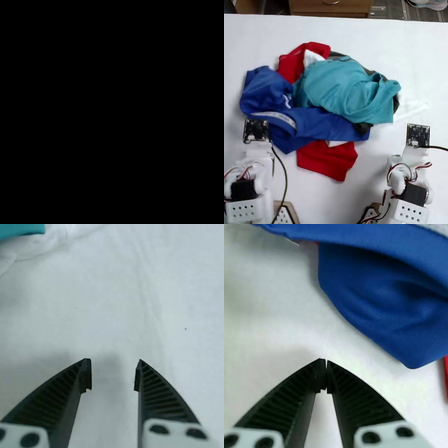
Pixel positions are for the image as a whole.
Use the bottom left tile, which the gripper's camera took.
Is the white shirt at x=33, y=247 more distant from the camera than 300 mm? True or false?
false

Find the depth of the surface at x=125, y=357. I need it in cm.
About 14.1 cm.

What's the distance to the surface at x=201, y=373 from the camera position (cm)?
I'd estimate 14.5 cm.

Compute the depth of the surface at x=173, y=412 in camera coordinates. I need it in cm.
8.9 cm from the camera.

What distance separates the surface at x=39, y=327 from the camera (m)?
About 0.138 m from the camera.

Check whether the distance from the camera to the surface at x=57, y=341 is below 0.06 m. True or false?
false

